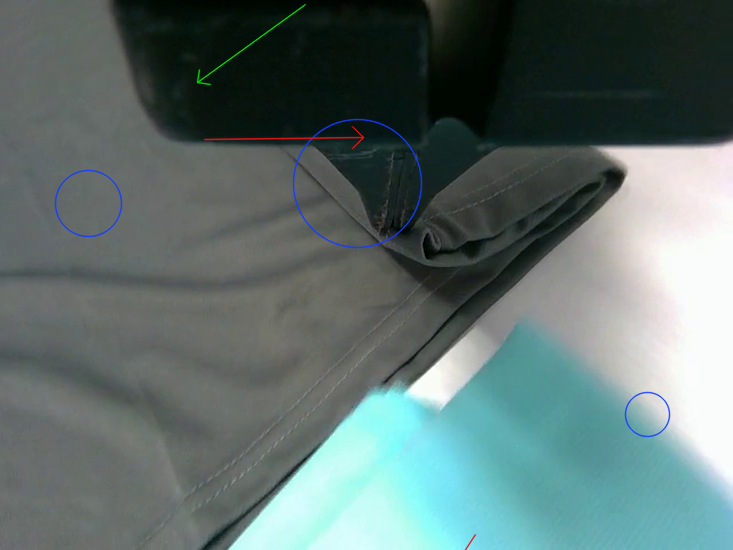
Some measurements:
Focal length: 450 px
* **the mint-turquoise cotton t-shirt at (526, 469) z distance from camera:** 104 mm
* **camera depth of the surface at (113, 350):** 204 mm
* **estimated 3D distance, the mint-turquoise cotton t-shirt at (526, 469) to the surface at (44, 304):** 237 mm
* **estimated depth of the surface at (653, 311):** 161 mm
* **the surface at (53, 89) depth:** 300 mm
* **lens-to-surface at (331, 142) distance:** 35 mm
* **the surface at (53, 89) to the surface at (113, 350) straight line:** 209 mm
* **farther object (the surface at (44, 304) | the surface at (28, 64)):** the surface at (28, 64)
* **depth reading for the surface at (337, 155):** 85 mm
